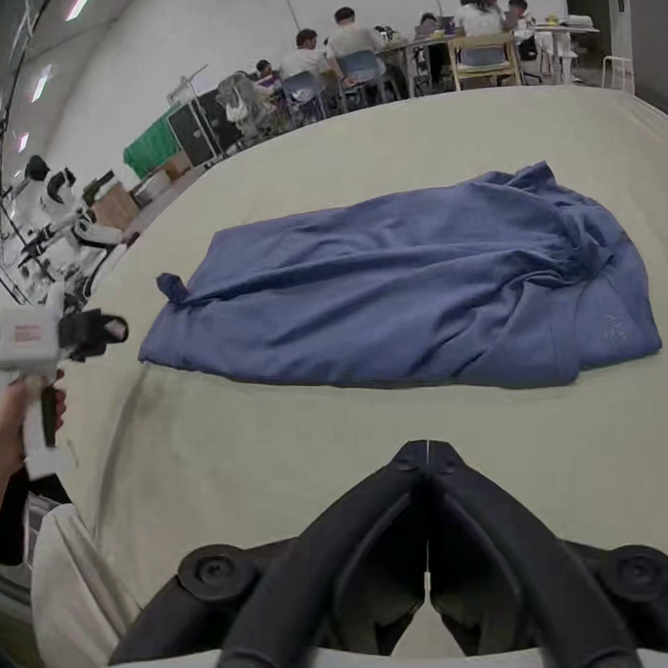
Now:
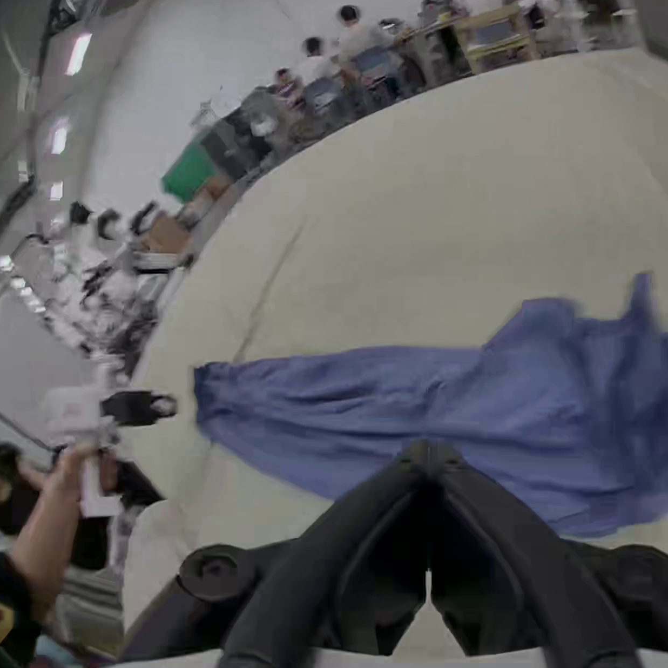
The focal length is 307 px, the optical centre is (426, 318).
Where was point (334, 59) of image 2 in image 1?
[324, 55]
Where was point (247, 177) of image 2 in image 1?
[209, 162]
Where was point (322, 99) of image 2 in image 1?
[300, 94]
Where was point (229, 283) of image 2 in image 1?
[165, 266]
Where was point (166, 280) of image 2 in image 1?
[107, 256]
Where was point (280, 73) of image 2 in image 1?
[261, 64]
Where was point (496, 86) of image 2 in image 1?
[483, 103]
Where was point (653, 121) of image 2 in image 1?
[639, 158]
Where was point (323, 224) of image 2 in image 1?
[274, 214]
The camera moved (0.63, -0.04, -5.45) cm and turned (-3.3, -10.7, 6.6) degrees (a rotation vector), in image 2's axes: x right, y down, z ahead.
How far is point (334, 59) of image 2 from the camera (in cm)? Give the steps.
Same point in image 1: (324, 55)
Lens distortion: too large to triangulate
Depth by eye ≈ 254.5 cm
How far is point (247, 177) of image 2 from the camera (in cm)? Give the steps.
Same point in image 1: (209, 162)
Lens distortion: too large to triangulate
Depth by eye ≈ 500.9 cm
